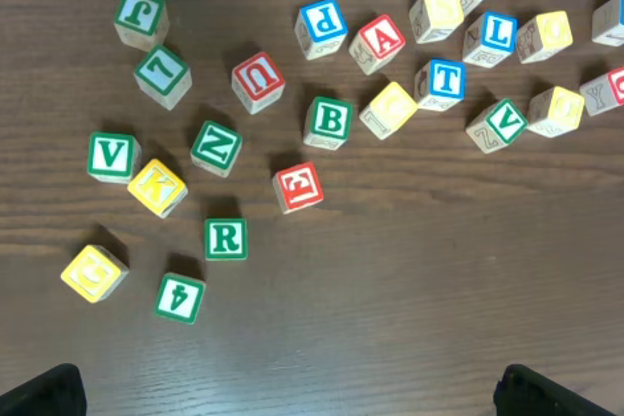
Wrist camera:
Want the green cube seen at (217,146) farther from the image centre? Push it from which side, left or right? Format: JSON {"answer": "right"}
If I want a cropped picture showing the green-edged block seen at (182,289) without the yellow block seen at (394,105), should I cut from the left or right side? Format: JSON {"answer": "right"}
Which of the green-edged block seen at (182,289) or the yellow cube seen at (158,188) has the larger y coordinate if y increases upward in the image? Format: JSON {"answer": "the yellow cube"}
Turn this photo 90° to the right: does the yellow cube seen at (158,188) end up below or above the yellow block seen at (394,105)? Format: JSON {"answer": "above"}
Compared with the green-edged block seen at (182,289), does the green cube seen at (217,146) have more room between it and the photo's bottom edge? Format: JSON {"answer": "yes"}
